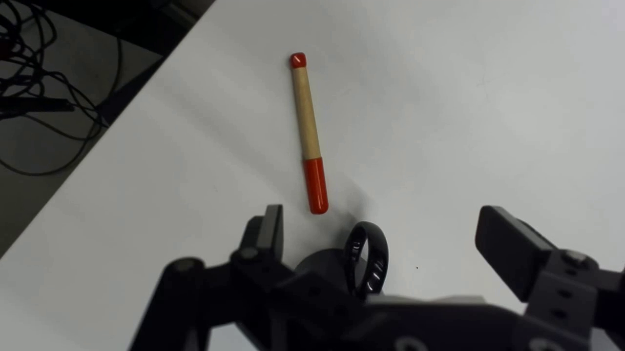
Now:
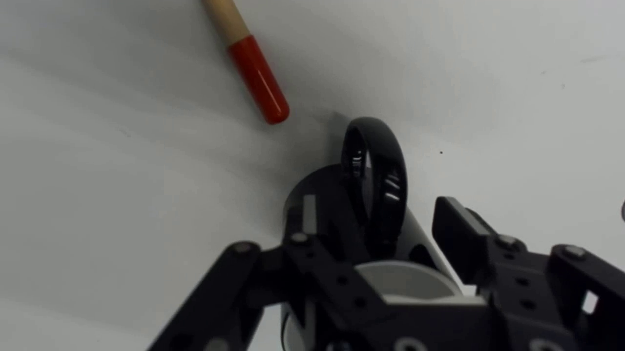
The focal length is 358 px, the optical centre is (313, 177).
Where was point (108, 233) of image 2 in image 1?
[164, 255]
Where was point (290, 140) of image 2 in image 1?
[320, 228]
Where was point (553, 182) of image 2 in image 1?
hidden
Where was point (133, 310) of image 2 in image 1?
hidden
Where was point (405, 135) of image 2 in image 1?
[398, 248]
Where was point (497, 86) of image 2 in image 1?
[466, 234]
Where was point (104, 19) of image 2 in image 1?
[234, 120]
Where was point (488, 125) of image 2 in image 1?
[455, 258]
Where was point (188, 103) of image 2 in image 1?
[263, 184]
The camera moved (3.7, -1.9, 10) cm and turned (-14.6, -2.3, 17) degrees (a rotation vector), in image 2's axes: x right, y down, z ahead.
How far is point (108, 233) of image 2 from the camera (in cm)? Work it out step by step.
In image 1: (164, 255)
Lens distortion: small
With the camera's turn undone = (164, 255) rotated by (14.6, 2.3, -17) degrees = (200, 199)
Shift in x = 200 - 108 = 92 px
Pixels from centre = 200 - 313 = -113 px
Depth = (focal length × move right - pixels from centre × move ahead) / shift = (358 × 3.7 - (-113) × 10) / 92 = (1324.6 - (-1130)) / 92 = 2454.6 / 92 = 26.7 cm
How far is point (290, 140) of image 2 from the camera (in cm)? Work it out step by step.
In image 1: (320, 228)
Lens distortion: small
With the camera's turn undone = (320, 228) rotated by (14.6, 2.3, -17) degrees = (335, 131)
Shift in x = 335 - 290 = 45 px
Pixels from centre = 335 - 313 = 22 px
Depth = (focal length × move right - pixels from centre × move ahead) / shift = (358 × 3.7 - 22 × 10) / 45 = (1324.6 - 220) / 45 = 1104.6 / 45 = 24.5 cm
